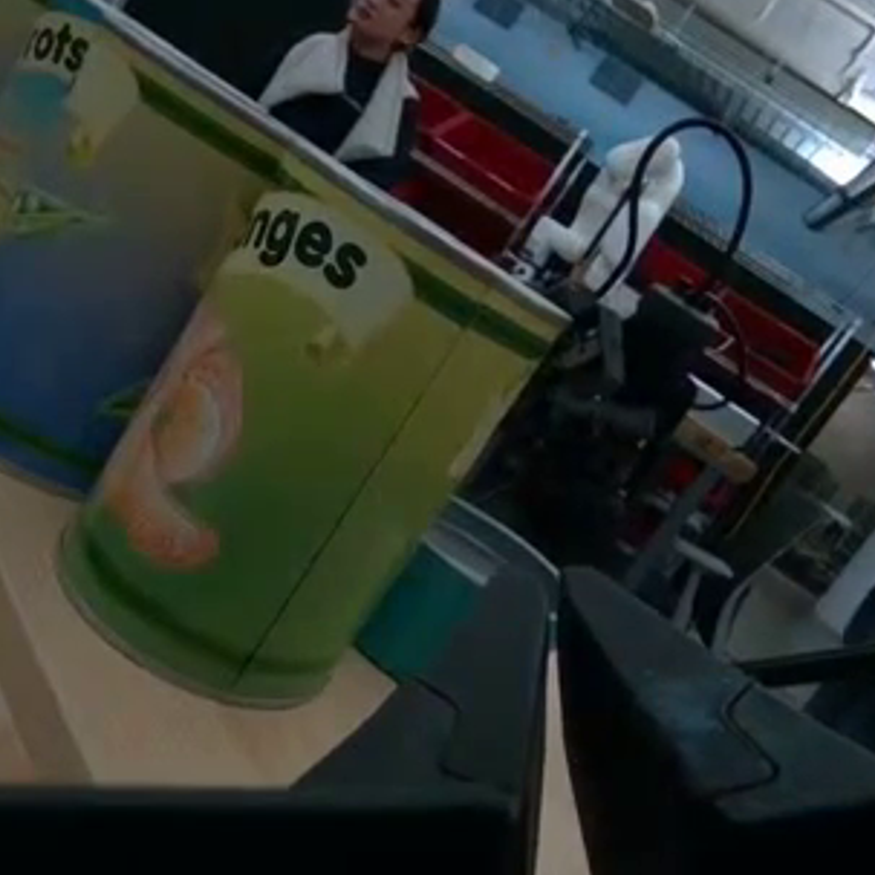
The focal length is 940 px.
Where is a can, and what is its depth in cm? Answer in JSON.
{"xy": [362, 347], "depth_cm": 16.2}
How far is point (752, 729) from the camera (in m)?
0.067
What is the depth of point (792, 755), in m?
0.063
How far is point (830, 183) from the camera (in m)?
3.156
